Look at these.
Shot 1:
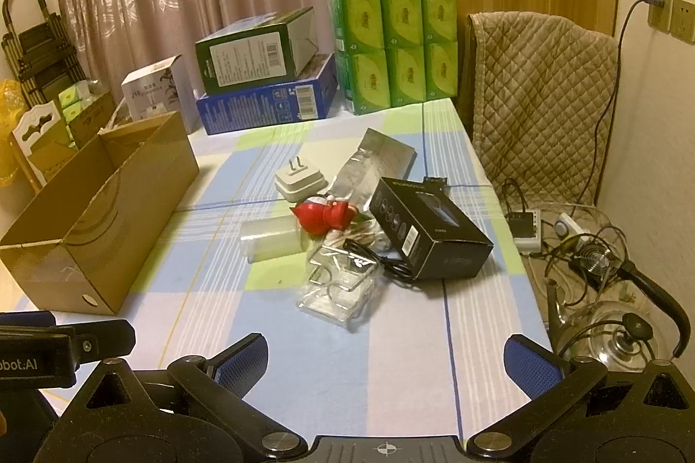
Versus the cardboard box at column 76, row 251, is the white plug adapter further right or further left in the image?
Right.
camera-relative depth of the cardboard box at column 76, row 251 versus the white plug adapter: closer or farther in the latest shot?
Closer.
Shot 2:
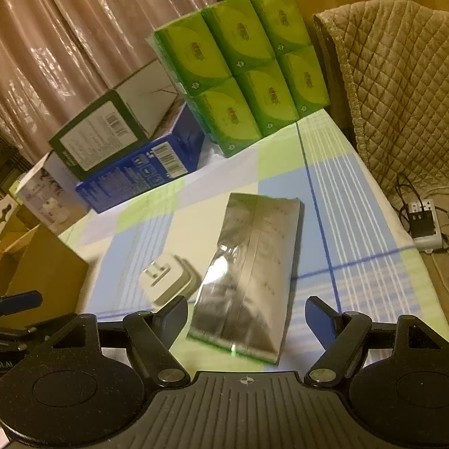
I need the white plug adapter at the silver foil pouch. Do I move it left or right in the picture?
Right.
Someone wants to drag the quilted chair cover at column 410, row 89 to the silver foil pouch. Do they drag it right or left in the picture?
Left.
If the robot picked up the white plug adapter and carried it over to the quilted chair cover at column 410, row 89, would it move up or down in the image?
Up.
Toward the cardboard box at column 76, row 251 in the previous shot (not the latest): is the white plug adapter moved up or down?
Down.
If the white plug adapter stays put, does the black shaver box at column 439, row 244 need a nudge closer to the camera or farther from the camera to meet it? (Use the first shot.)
Farther.
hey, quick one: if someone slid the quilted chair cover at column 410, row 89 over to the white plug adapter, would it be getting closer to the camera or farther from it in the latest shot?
Closer.
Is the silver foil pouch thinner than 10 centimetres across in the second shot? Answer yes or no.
Yes.
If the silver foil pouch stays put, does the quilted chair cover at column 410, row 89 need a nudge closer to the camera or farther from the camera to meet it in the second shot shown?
Closer.
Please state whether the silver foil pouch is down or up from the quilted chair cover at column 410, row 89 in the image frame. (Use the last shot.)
Down.
